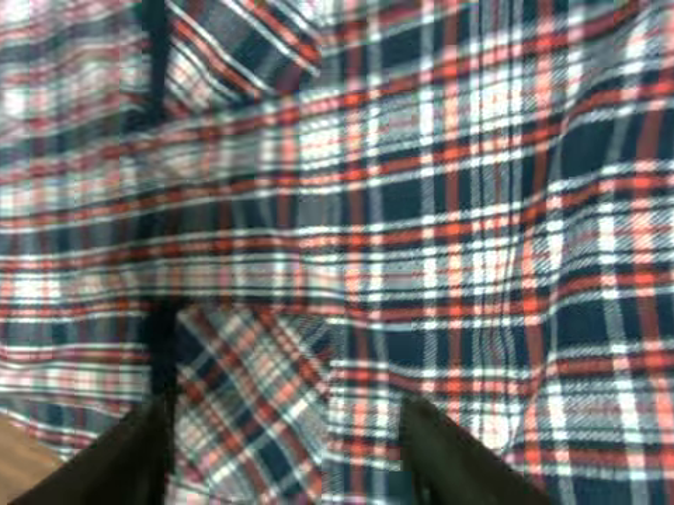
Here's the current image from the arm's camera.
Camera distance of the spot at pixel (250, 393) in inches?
10.4
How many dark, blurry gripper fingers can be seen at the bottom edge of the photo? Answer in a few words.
Two fingers
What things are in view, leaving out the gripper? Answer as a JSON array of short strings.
["plaid cloth", "brown surface"]
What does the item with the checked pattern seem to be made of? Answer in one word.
Fabric
